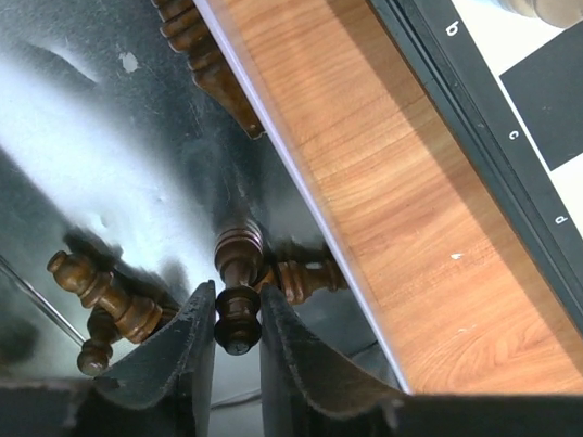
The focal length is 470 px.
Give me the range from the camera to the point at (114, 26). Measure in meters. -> Approx. 0.126 m.
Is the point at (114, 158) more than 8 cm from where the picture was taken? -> Yes.
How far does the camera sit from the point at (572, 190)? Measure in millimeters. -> Approx. 146 mm.
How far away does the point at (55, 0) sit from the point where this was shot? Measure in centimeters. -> Approx. 12.1 cm.
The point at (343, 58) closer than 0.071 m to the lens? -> No.
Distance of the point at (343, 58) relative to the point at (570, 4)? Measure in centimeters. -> Approx. 5.9 cm.
